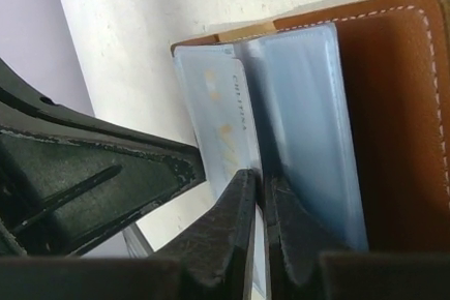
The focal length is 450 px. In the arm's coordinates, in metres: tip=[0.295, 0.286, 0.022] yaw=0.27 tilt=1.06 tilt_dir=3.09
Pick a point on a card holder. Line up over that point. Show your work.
Card holder: at (395, 28)
Spot straight below the gripper: (292, 167)
Offset right in the image ≈ 0.038 m
Offset up in the image ≈ 0.064 m
Image right, in the arm's axes = (cos(yaw), sin(yaw)) = (cos(0.27), sin(0.27)) = (0.964, 0.267)
Image up, in the arm's axes = (-sin(yaw), cos(yaw)) = (-0.267, 0.964)
Move = offset right × image right + offset up × image up = 0.038 × (0.964, 0.267) + 0.064 × (-0.267, 0.964) = (0.020, 0.072) m
Target = tip + move = (0.295, 0.286) + (0.020, 0.072) = (0.315, 0.358) m
Distance to move = √(0.020² + 0.072²) = 0.075 m
Lined up to begin with (within 0.02 m)? 0.075 ≥ 0.02, so no
